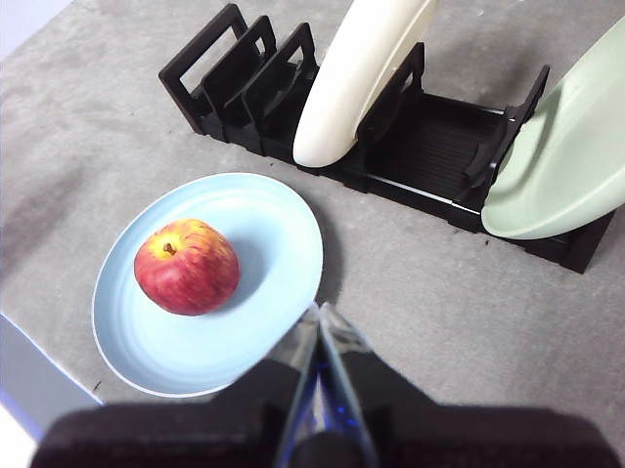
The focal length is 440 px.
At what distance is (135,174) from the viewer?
18.98 inches

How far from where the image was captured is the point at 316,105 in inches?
10.39

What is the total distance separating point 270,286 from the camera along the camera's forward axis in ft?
1.19

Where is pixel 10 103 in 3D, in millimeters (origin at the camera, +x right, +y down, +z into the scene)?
(-424, -184, 626)

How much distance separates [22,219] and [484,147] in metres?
0.48

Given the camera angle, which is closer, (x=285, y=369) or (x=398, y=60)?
(x=285, y=369)

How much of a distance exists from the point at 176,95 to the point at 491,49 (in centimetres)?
32.2

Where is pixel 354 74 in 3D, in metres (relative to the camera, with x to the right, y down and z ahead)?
(0.025, -0.093, 0.257)

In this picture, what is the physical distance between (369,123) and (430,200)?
78 mm

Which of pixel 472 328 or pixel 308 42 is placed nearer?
pixel 472 328

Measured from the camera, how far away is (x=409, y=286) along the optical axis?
1.106 feet

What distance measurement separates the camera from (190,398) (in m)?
0.33

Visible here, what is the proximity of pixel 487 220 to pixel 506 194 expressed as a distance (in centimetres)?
4.1

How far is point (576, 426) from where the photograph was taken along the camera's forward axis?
5.5 centimetres

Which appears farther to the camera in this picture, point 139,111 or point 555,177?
point 139,111

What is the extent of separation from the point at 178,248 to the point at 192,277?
25 mm

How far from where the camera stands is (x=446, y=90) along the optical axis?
0.43m

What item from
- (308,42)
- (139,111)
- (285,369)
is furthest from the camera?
(139,111)

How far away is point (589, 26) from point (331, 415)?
48.9 cm

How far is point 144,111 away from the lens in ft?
1.76

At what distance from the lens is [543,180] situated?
32.7cm

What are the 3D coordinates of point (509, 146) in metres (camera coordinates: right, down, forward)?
(0.140, -0.063, 0.313)

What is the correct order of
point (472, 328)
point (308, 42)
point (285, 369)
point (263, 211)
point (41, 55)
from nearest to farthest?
point (285, 369), point (472, 328), point (263, 211), point (308, 42), point (41, 55)
